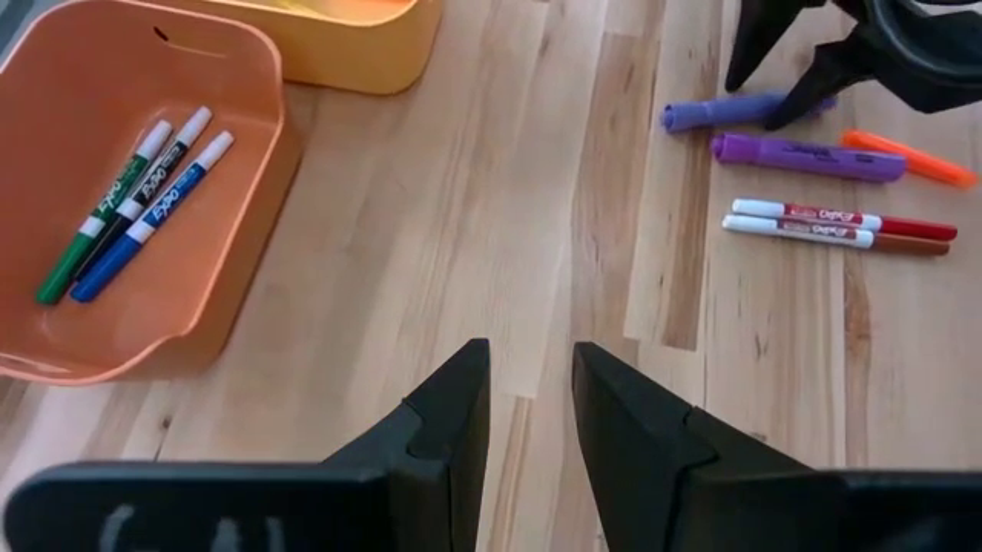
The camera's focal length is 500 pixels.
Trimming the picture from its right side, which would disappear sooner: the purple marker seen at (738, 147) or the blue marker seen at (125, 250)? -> The purple marker.
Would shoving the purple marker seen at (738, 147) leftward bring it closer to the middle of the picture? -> Yes.
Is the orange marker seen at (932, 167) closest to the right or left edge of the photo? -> Right.
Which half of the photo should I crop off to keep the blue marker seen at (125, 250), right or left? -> Right.
